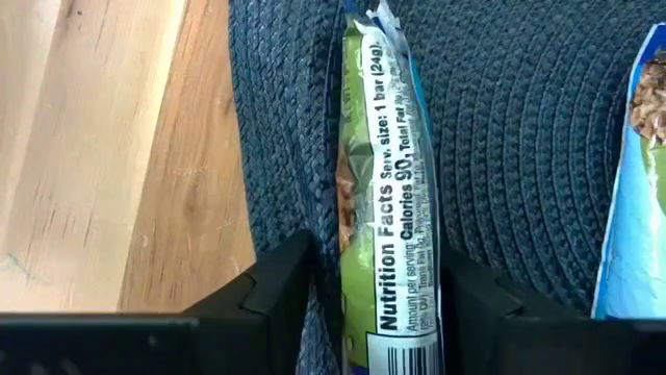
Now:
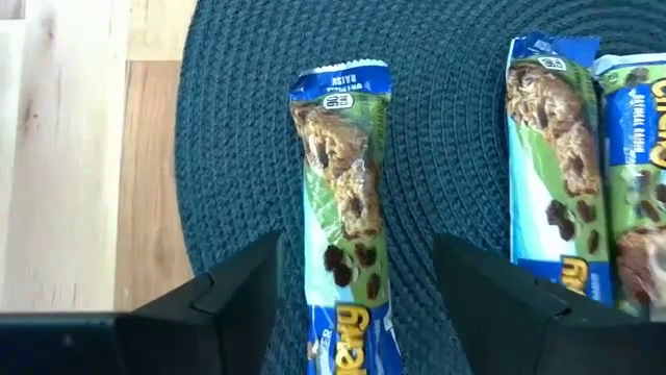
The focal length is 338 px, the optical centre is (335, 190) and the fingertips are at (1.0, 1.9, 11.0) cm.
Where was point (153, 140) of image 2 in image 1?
[207, 69]
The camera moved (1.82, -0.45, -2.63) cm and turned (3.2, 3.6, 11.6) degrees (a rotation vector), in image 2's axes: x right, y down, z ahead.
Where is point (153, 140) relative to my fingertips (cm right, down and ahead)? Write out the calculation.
Same point in image 1: (207, 69)
Lens distortion: small
With the camera's turn undone = (207, 69) rotated by (-3.2, -3.6, -11.6) degrees = (164, 117)
Shift in y = 117 − 140 = -23 px
Pixels from centre = 117 − 190 = -73 px
Depth = (focal length × move down − pixels from centre × move ahead) ÷ shift = (338 × (-0.45) − (-73) × (-2.63)) ÷ (-23) = (-152.1 − 191.99) ÷ (-23) = -344.09 ÷ (-23) = 15.0 cm
Right of the camera = (x − centre x) × depth ÷ focal length = (153 − 335) × 15.0 ÷ 338 = -8.1 cm
Down from the camera = (y − centre y) × depth ÷ focal length = (140 − 190) × 15.0 ÷ 338 = -2.2 cm
Offset = (right, down, depth) − fingertips = (-8.1, -2.2, 15.0) − (1.0, 1.9, 11.0) = (-9.1, -4.1, 4.0) cm
Would closing now pinch that exact spot? no
